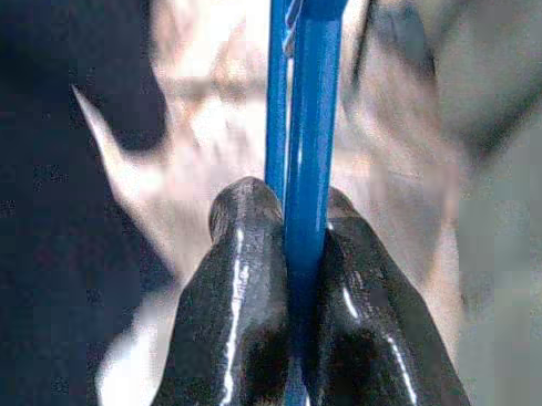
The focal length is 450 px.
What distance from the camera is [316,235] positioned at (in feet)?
0.229

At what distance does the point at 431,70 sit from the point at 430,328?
88.4cm

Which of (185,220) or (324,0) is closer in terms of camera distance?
(324,0)

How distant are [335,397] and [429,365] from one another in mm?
15

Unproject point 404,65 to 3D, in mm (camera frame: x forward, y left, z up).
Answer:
(860, -253, 262)

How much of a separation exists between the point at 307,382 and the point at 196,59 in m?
0.858

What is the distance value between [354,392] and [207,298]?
23 millimetres

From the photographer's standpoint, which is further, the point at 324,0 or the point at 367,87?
the point at 367,87

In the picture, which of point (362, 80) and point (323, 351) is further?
point (362, 80)

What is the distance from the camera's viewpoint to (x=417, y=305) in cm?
6.6

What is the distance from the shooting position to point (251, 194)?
0.082 meters

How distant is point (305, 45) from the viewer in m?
0.062

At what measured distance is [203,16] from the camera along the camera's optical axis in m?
0.889

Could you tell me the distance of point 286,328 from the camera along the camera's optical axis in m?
0.062

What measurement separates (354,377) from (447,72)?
2.526 feet

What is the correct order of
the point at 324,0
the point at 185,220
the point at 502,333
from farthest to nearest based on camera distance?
the point at 185,220, the point at 502,333, the point at 324,0

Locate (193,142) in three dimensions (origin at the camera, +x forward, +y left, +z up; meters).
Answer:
(0.808, 0.140, 0.110)

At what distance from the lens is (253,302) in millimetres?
60

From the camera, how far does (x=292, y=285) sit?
7.3 cm

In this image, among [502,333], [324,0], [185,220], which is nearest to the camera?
[324,0]

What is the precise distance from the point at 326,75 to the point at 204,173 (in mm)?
740

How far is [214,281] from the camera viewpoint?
0.209 ft

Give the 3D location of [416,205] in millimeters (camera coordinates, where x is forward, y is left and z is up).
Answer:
(786, -247, -3)
